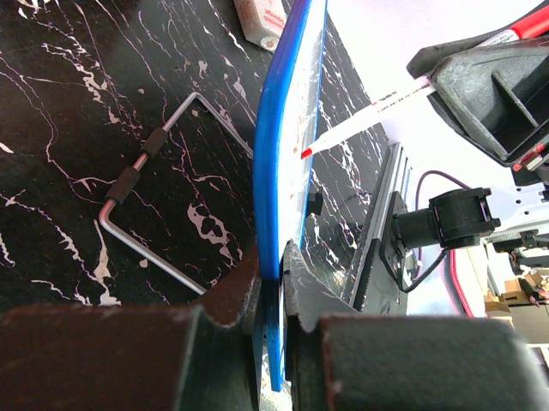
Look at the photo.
> What's the lateral misalignment of the red-ended marker at x=533, y=26 relative to the jaws?
a. 13 cm to the right
b. 13 cm to the left
a. 13 cm to the right
> How much distance separates the camera from the red-ended marker at x=533, y=26?
a. 62 cm
b. 119 cm
c. 17 cm
d. 33 cm
c. 17 cm
